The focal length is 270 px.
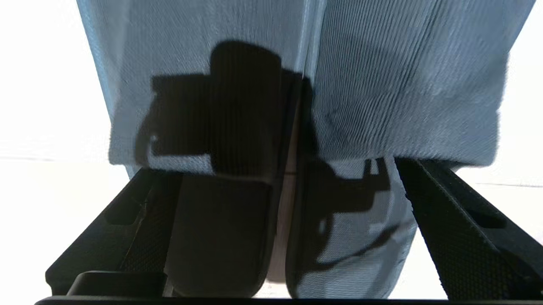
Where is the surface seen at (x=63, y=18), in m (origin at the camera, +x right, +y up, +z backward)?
(-0.099, 0.063, -0.128)

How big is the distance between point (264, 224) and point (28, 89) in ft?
0.458

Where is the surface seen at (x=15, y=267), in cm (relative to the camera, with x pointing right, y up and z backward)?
(-16.5, -7.4, -17.4)

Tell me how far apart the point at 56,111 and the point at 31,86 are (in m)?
0.015

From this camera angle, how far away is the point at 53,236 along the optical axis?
0.554ft

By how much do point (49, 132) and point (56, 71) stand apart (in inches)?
1.32

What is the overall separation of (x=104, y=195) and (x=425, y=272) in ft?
0.751

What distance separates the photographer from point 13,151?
14.8 centimetres

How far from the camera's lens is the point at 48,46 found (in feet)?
0.433

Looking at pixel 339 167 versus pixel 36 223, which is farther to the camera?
pixel 36 223

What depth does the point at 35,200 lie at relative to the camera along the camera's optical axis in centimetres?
15.9

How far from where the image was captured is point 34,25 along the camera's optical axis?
12.8 cm

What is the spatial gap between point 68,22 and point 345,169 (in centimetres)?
15.2

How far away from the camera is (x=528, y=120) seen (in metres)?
0.171

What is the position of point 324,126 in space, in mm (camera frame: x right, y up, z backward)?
(23, 12, -127)

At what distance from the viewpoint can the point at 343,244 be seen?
0.157 m

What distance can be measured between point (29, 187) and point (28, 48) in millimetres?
78

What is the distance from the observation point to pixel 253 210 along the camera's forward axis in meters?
0.146

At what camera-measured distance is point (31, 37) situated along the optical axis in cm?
13.0
